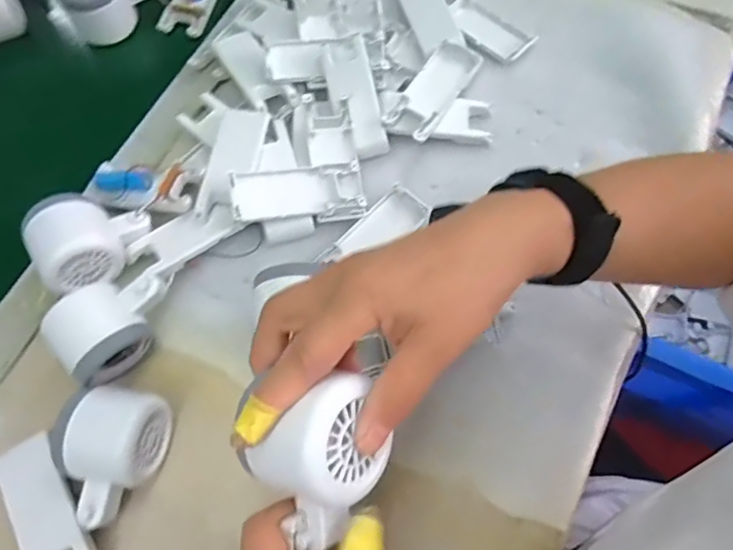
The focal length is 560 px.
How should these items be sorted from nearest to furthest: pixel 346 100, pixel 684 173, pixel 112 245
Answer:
pixel 684 173, pixel 112 245, pixel 346 100

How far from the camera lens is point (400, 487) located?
0.38m

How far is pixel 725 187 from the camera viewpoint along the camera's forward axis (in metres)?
0.29

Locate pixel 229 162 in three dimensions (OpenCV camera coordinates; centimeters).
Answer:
(-10.7, -8.8, 43.8)

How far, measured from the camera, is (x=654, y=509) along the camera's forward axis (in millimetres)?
262

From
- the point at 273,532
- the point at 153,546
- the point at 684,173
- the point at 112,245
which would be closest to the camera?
the point at 273,532

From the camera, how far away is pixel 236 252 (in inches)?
17.34

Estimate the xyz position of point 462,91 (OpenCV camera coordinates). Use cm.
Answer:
(8.3, -15.8, 48.3)

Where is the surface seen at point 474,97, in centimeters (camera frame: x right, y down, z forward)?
(9.3, -15.4, 48.5)

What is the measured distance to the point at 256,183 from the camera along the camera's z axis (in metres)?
0.43

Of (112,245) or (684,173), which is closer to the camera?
(684,173)

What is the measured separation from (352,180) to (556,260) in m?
0.22

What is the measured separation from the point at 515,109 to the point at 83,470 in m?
0.43

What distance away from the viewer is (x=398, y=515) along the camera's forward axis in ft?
1.23

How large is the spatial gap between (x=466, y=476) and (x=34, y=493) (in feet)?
0.94

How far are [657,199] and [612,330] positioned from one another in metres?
0.14

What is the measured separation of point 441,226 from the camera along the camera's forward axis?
0.874ft

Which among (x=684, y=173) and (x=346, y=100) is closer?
(x=684, y=173)

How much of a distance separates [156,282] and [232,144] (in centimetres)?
12.7

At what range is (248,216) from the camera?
0.43 m

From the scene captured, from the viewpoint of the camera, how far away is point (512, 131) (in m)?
0.48

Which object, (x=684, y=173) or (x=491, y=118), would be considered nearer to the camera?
(x=684, y=173)

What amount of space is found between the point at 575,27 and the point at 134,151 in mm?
414
